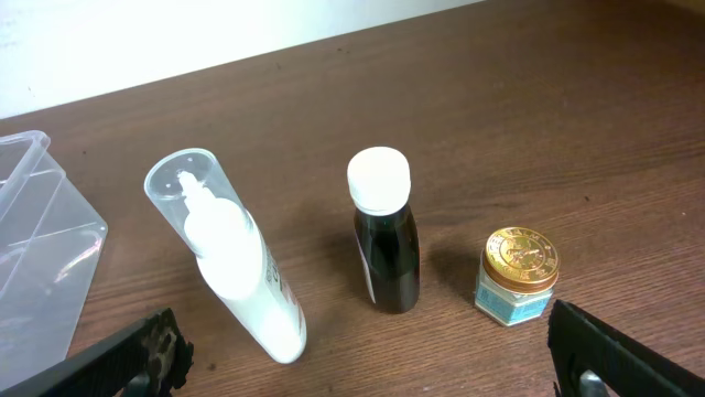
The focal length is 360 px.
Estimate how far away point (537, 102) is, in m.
0.376
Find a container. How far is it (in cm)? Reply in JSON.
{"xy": [518, 275], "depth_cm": 18.8}
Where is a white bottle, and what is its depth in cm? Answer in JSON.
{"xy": [190, 191], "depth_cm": 14.1}
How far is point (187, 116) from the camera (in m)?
0.466
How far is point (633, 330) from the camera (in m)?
0.209
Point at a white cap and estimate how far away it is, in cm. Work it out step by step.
Position in the image: (378, 167)
Opposite edges: (374, 148), (385, 214)
Size in pixels = sqrt((385 - 374)^2 + (214 - 148)^2) = 67 px
Real size: about 3.4 cm
Distance from the camera = focal length * real size / size in pixels = 360 * 3.4 / 67 = 18.3 cm
